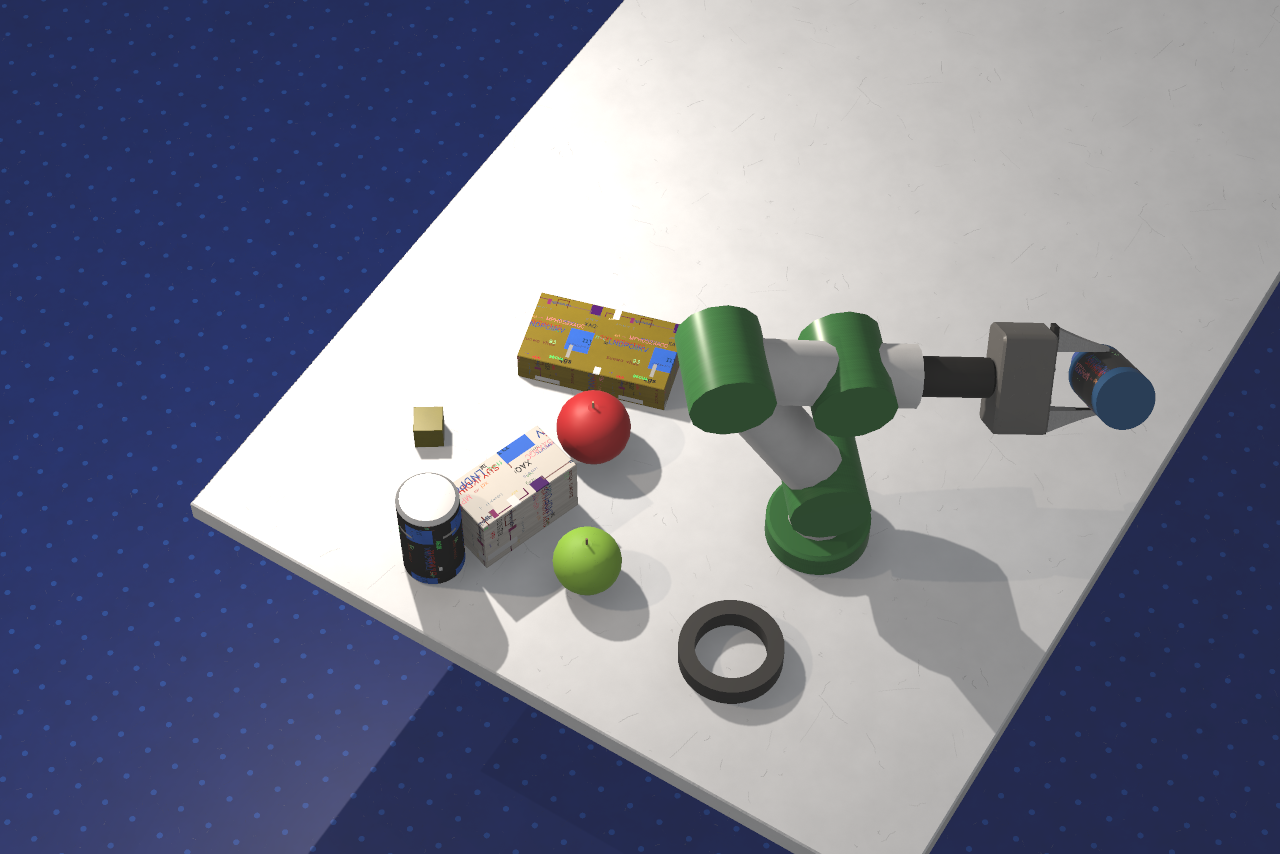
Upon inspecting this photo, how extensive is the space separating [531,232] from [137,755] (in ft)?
2.988

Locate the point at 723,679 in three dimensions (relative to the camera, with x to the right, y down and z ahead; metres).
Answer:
(0.085, 0.258, 2.652)

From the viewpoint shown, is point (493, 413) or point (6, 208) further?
point (6, 208)

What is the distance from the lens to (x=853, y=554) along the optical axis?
273.7 cm

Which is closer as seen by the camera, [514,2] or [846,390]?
[846,390]

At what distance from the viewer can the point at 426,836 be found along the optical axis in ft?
10.851

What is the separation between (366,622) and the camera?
3486mm

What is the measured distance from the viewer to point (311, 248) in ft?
12.632

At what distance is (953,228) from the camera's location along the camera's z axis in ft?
9.906

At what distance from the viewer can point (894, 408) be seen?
100.57 inches

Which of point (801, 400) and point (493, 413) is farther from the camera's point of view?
point (493, 413)

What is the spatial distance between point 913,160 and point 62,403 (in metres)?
1.327

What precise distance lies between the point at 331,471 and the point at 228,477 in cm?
11.2

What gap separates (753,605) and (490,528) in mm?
285

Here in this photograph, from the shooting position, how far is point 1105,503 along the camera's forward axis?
280.3cm

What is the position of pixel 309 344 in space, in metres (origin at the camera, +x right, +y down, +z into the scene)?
(-0.477, -0.119, 3.750)

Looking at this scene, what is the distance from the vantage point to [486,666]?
8.817 ft
